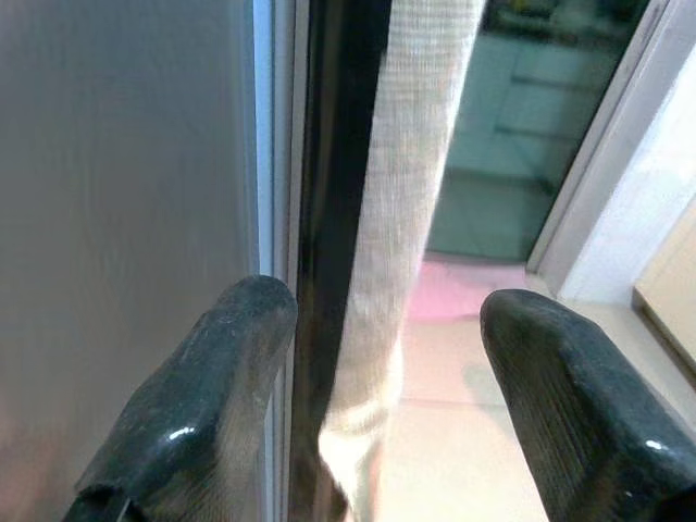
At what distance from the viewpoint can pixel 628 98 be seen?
1161 millimetres

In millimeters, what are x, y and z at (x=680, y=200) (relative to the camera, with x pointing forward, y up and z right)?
(1226, 174, 916)

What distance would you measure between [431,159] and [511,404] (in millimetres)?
58

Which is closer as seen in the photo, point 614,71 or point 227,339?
point 227,339

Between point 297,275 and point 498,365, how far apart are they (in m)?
0.061

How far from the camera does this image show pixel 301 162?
0.371ft

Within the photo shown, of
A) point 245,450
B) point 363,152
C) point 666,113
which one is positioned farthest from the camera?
point 666,113

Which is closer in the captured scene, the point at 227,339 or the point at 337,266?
the point at 227,339

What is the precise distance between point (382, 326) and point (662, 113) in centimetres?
128.8

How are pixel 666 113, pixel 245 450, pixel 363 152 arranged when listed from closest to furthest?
pixel 245 450, pixel 363 152, pixel 666 113

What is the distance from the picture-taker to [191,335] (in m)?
0.071

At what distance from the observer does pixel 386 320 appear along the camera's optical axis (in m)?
0.131

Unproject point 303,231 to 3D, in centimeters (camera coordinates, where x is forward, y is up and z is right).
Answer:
(12.2, 0.9, -1.2)

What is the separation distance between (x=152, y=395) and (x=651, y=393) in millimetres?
68

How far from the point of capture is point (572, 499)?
0.203 ft

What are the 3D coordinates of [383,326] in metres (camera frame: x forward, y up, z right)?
(0.132, -0.019, 0.010)

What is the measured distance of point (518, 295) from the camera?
0.364ft

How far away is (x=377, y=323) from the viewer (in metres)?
0.130

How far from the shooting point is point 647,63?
110.5 centimetres

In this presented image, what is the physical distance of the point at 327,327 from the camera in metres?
0.133

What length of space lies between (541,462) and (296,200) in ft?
0.271

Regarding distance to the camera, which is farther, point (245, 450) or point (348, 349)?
point (348, 349)

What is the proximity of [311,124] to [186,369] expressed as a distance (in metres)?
0.065
